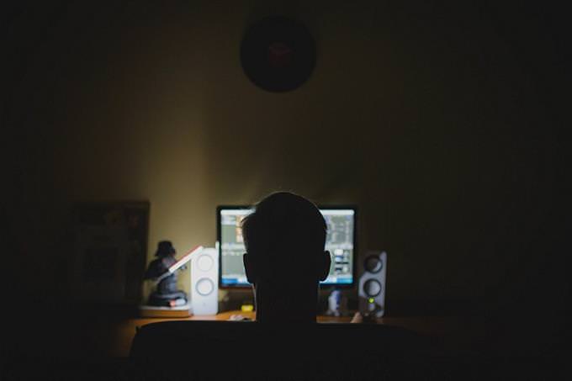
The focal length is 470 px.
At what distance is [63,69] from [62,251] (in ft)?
2.76

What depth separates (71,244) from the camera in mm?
2135

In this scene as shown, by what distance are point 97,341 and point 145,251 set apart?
479 mm

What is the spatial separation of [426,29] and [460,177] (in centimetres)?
70

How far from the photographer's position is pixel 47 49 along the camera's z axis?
2152 millimetres

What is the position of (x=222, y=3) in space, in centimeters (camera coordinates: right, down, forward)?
(-29, -85, 213)

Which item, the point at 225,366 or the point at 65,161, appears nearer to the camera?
the point at 225,366

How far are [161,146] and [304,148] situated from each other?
0.67 meters

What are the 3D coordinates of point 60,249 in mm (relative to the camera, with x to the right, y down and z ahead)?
(-1047, 273, 2174)

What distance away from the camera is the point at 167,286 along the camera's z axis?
2.06 meters

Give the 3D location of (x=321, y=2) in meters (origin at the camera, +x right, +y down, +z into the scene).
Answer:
(0.16, -0.86, 2.14)

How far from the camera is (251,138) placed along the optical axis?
7.18ft

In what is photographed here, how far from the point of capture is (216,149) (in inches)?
86.2

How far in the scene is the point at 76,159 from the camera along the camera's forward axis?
2178 millimetres

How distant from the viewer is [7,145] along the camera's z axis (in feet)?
7.11

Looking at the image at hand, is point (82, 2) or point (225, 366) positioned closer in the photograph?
point (225, 366)

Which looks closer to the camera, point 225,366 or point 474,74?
point 225,366

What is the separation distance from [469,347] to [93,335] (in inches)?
55.3

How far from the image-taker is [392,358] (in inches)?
40.9

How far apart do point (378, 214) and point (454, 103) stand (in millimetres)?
633

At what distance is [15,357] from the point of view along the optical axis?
126 cm
